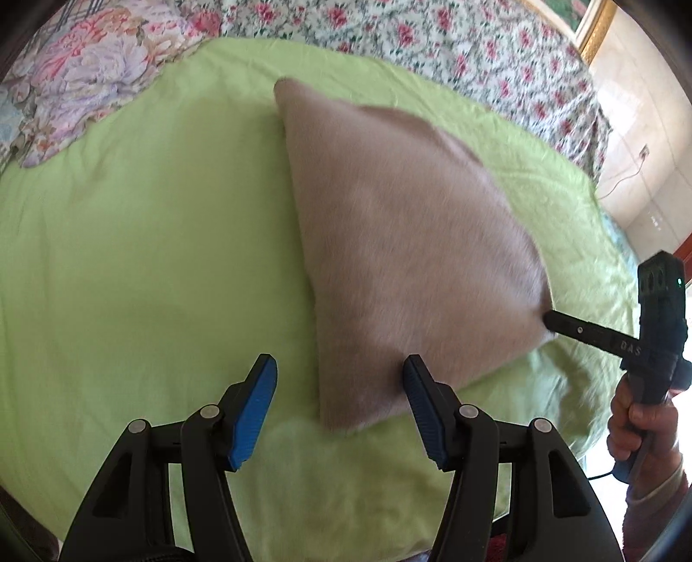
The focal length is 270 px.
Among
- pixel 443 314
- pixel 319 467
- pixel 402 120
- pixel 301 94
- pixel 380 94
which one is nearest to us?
pixel 319 467

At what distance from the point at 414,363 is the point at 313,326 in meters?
0.063

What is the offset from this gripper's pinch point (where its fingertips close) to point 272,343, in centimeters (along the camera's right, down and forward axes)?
(-3.6, -0.7, 0.6)

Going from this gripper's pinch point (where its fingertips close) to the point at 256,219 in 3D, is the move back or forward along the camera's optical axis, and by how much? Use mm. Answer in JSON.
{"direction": "forward", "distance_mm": 45}

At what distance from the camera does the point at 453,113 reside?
41.8 cm

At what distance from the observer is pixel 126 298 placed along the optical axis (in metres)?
0.121

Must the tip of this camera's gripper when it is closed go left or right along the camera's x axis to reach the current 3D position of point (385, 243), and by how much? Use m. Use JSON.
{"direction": "right", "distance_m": 0.024}

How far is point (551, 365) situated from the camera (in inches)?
7.86

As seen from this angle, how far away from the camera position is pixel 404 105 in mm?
367

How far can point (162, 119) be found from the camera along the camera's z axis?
21.2 cm

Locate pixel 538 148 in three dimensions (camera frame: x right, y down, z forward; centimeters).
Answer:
(54.2, -39.5, 50.6)

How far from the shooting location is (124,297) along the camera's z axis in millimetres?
121

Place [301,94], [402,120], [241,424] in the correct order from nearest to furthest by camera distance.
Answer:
[241,424]
[301,94]
[402,120]

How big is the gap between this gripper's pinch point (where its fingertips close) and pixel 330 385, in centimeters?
1.7

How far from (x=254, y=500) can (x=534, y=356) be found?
24.5cm

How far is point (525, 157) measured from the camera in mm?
456

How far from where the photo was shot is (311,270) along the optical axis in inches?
5.48

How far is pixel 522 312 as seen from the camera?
0.173m

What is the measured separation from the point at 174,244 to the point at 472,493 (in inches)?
7.50

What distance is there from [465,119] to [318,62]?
31.3cm

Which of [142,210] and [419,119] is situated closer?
[142,210]

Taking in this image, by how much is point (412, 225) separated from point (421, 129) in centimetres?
16.3

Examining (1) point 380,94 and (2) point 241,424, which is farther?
(1) point 380,94

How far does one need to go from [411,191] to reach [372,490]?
17.9cm

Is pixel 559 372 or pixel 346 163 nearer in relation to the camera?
pixel 346 163

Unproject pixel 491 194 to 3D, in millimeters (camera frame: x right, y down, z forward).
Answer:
(146, -94, 217)

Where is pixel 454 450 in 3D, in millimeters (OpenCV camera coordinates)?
(32, 45, 61)
